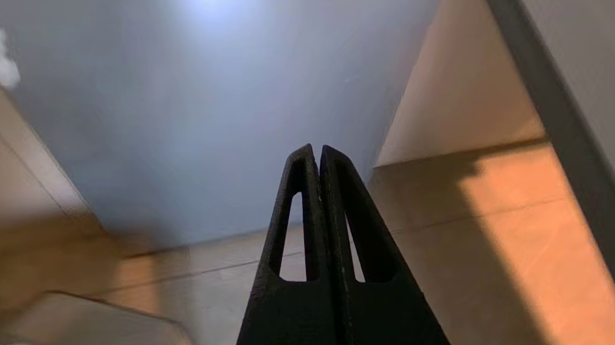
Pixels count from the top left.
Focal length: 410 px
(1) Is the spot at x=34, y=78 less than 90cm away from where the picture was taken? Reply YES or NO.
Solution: YES
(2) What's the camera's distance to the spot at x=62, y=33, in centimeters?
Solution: Around 46.5cm.
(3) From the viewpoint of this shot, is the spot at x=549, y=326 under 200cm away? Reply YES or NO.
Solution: YES
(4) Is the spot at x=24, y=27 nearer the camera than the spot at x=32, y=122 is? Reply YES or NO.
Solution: YES
